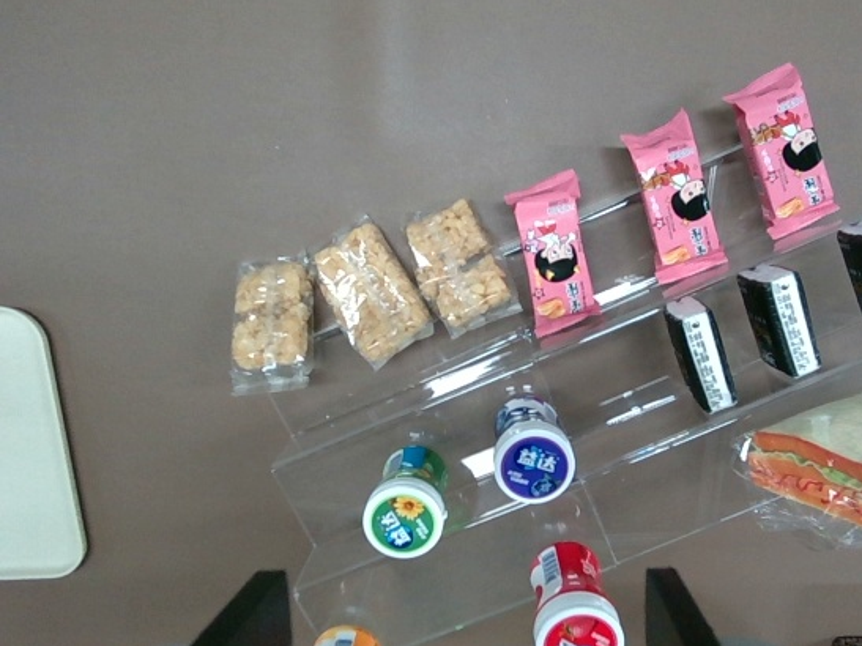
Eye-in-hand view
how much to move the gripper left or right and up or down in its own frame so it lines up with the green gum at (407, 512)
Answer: The sideways and vertical offset from the gripper's axis to the green gum at (407, 512) is 0.062 m to the left and 0.077 m down.
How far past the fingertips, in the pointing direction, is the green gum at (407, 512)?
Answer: That'd be 0.246 m.
